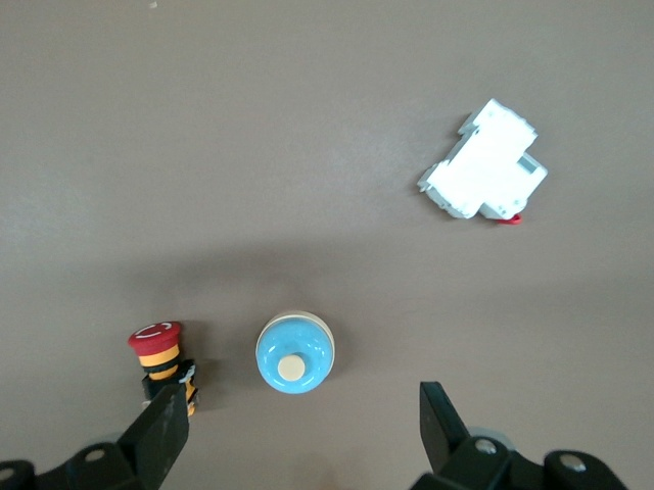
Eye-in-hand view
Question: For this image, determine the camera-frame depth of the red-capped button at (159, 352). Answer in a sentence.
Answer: From the viewpoint of this photo, the red-capped button at (159, 352) is 30 cm away.

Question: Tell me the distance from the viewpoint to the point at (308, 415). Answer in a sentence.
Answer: Looking through the camera, the point at (308, 415) is about 34 cm away.

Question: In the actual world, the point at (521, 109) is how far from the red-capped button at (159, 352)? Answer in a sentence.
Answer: Going straight from the point at (521, 109) to the red-capped button at (159, 352) covers 34 cm.

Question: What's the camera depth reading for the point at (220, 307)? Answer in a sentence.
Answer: The point at (220, 307) appears at a camera distance of 33 cm.

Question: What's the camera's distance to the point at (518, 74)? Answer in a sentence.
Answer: Measured from the camera, the point at (518, 74) is 31 cm away.

